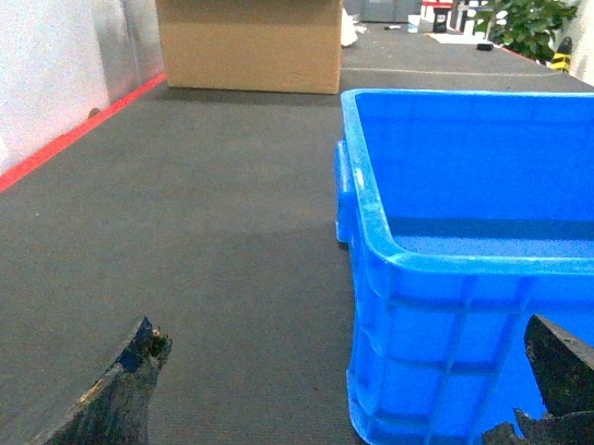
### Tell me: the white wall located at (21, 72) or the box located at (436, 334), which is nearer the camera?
The box

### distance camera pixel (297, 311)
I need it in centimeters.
42.6 centimeters

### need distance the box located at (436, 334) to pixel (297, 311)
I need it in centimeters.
20.4 centimeters

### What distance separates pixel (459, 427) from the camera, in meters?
0.282 meters

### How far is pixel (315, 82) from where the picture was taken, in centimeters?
114.0 centimeters

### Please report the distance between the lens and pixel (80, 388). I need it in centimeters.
7.7 centimeters

